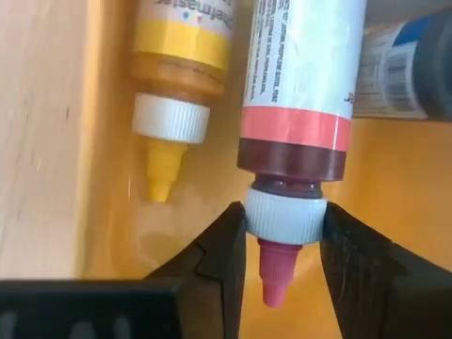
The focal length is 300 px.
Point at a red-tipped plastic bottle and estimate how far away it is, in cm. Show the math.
Location: (307, 31)
Endpoints: (240, 144), (345, 156)
Apparent size = √((345 − 240)² + (156 − 144)²) = 106 px
Actual size ≈ 3.5 cm
Distance from the camera = focal length × actual size / apparent size = 300 × 3.5 / 106 = 9.9 cm
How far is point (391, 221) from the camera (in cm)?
14.9
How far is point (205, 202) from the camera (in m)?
0.15
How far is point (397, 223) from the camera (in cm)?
14.6
